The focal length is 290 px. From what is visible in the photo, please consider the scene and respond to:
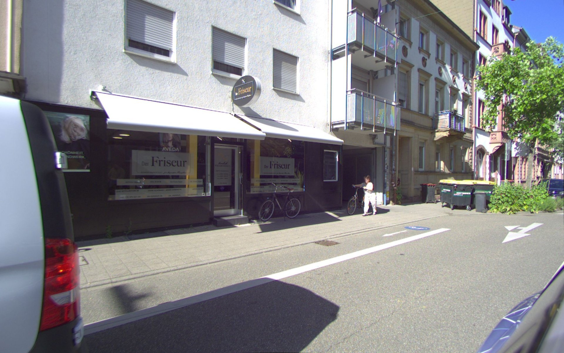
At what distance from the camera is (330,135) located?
961 centimetres

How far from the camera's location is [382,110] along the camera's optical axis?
1166 centimetres

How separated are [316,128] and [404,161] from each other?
838 centimetres

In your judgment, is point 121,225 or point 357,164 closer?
point 121,225

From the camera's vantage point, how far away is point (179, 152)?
771cm

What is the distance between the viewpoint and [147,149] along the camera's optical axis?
23.6 feet

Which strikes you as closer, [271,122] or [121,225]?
[121,225]

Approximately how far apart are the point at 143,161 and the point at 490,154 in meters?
27.7

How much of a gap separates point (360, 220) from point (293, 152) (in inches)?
128

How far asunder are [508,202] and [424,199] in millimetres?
4015

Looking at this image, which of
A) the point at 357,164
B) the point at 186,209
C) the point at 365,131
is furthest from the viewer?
the point at 357,164

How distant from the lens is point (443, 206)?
46.8ft

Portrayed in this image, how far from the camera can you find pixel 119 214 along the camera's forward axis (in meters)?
6.75

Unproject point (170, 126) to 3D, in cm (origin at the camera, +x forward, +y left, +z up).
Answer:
(566, 209, 87)

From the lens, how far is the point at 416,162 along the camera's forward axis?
16.0 meters

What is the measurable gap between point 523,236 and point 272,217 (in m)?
6.80

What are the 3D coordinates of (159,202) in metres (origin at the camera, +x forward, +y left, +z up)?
(7.32, 2.97, -0.71)

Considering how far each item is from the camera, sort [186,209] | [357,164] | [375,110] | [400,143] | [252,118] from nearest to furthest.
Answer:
[186,209], [252,118], [375,110], [357,164], [400,143]

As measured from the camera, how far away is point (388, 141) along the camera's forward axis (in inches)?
563

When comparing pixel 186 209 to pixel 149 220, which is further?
pixel 186 209

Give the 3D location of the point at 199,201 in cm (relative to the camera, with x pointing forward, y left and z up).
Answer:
(808, 218, -75)

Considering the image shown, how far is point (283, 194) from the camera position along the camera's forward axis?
9.91 metres

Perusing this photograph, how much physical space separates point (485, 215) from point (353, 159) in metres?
6.24
